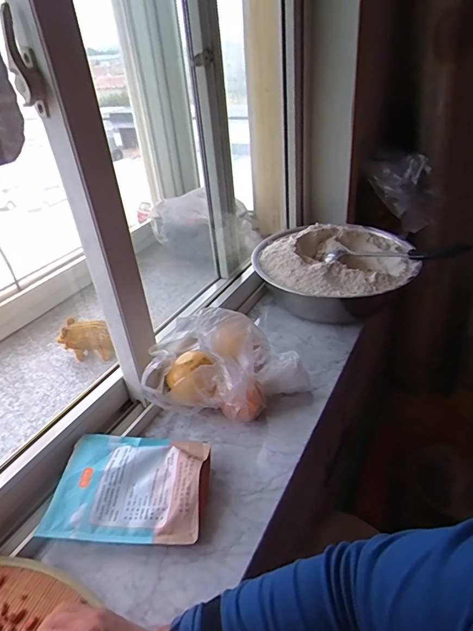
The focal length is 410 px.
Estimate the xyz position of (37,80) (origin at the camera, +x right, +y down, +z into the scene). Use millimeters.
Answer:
(-216, -256, 448)

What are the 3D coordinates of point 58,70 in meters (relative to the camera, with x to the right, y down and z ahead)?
(-0.189, -0.261, 0.439)

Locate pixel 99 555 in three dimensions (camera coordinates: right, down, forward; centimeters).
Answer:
(-17.1, 30.0, 51.5)

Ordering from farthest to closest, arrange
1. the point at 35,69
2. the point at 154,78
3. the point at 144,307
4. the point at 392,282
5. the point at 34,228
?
1. the point at 154,78
2. the point at 34,228
3. the point at 392,282
4. the point at 144,307
5. the point at 35,69

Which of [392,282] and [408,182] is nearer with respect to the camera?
[392,282]

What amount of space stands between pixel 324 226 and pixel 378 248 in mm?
143

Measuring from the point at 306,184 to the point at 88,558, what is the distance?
1019 mm

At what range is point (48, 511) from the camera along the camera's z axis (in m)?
0.542

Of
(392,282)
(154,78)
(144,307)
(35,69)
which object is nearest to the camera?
(35,69)

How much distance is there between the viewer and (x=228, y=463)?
625mm

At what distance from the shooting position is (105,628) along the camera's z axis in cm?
38.8

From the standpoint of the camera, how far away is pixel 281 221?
1.248 meters

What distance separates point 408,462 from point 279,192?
95.1 cm

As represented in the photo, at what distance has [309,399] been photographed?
730mm

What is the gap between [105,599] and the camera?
0.478 metres

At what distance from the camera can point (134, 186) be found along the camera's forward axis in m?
1.445

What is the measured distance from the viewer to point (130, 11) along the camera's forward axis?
3.688 feet

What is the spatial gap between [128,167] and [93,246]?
0.971 meters

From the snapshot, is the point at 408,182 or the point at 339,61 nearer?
the point at 339,61

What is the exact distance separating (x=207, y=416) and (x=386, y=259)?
1.840ft

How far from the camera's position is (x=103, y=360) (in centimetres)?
87.8

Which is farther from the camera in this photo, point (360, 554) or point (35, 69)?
point (35, 69)

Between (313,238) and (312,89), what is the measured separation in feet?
1.237
